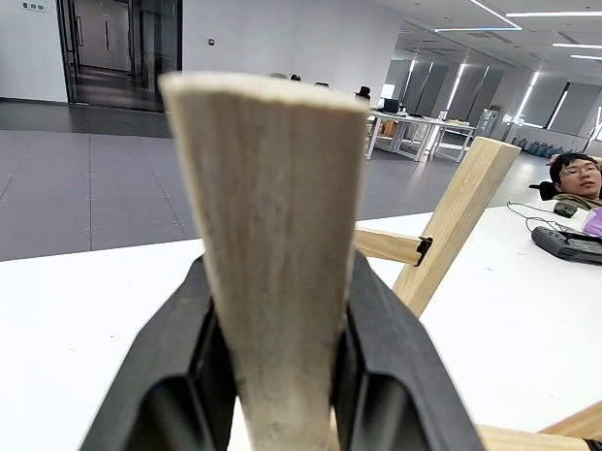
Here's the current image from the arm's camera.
The distance between the lens and point column 62, row 266 is three hundred fifty-three millimetres.
The distance between the lens and point column 419, row 273 is two hundred four millimetres.
The distance between the lens and point column 44, row 263 is three hundred fifty-two millimetres.
The distance between the lens and point column 227, row 430 is sixty-six millimetres.
The distance between the lens and point column 36, row 382 is two hundred twenty-seven millimetres.
